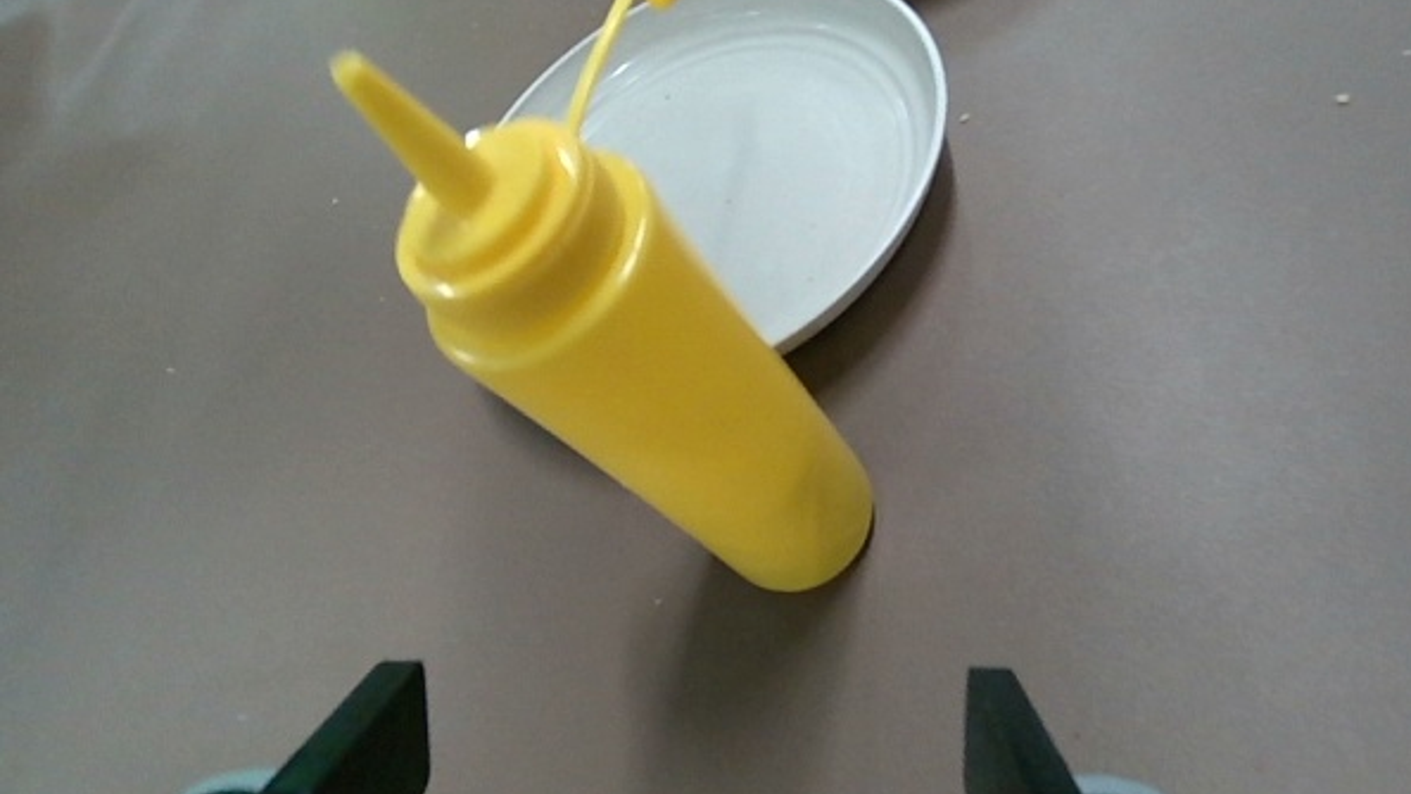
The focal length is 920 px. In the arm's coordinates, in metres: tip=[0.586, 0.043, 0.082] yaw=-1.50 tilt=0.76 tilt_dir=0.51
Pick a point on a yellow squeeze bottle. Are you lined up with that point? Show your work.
Yellow squeeze bottle: pixel (552, 272)
Spot straight below the gripper: (849, 756)
Error right in the image: about 0.000 m
Error up in the image: about 0.051 m
Image right, in the arm's axes = (cos(yaw), sin(yaw)) = (cos(-1.50), sin(-1.50)) = (0.071, -0.997)
Image up, in the arm's axes = (-sin(yaw), cos(yaw)) = (0.997, 0.071)
Move = error right * image right + error up * image up = 0.000 * (0.071, -0.997) + 0.051 * (0.997, 0.071) = (0.051, 0.004) m
Goal = tip + move = (0.586, 0.043) + (0.051, 0.004) = (0.637, 0.047) m
Length of the move = sqrt(0.051^2 + 0.004^2) = 0.051 m
Lined up (within 0.02 m)? 0.051 >= 0.02, so no
